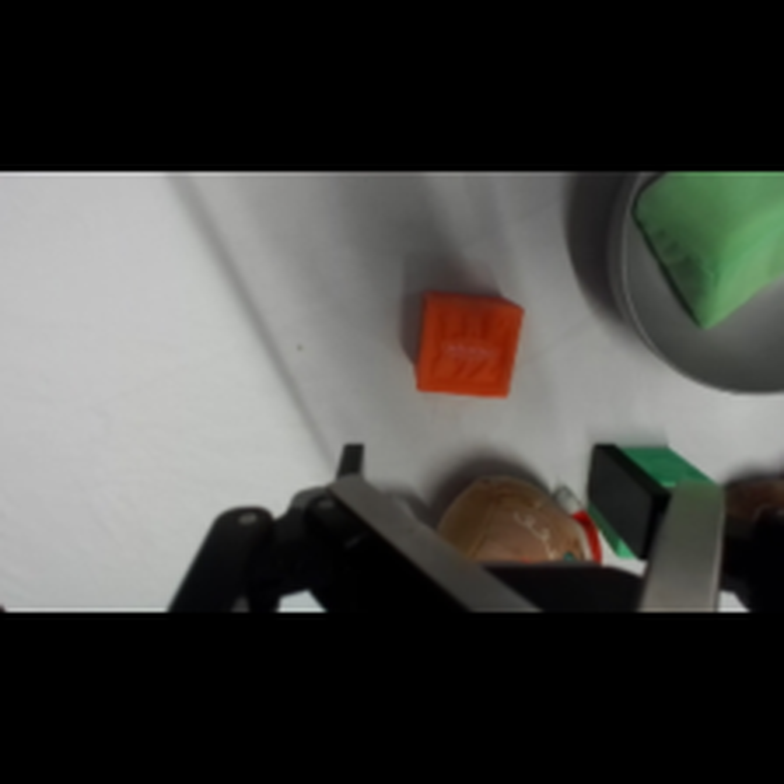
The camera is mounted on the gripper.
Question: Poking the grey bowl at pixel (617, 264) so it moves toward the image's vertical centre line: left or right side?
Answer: Right.

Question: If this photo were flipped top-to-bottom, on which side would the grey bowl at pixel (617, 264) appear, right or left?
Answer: Right.

